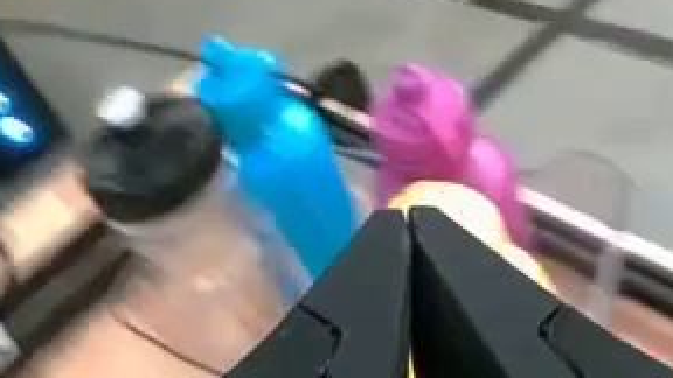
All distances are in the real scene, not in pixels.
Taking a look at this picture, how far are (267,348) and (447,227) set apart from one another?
3.7 cm

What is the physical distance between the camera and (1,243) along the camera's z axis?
682 mm

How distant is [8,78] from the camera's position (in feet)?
6.88

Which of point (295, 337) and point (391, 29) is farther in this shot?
point (391, 29)

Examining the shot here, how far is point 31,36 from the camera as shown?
3.00 meters

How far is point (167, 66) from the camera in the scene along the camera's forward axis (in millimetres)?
2497

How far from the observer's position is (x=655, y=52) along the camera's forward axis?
1.81m

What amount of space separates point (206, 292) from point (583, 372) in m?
0.35

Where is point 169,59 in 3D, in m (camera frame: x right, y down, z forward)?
(-0.552, -0.430, 2.514)

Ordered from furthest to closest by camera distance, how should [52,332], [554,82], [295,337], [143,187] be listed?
[554,82], [52,332], [143,187], [295,337]

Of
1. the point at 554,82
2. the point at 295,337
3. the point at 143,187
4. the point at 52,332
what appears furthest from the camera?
the point at 554,82

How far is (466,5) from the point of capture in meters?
2.19

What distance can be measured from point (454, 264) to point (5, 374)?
559mm

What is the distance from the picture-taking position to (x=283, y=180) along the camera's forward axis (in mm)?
413

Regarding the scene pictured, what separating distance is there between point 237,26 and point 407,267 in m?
2.52

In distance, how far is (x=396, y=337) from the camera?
0.07 m

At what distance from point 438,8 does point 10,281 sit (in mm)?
1814

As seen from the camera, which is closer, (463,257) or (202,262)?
(463,257)

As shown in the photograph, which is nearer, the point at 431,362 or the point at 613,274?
the point at 431,362

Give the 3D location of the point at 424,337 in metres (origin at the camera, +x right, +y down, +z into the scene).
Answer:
(0.011, 0.018, 0.093)

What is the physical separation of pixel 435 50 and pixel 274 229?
1728 mm

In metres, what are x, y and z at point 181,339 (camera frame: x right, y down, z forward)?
(-0.107, 0.103, 0.542)

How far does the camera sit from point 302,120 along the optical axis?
1.425ft
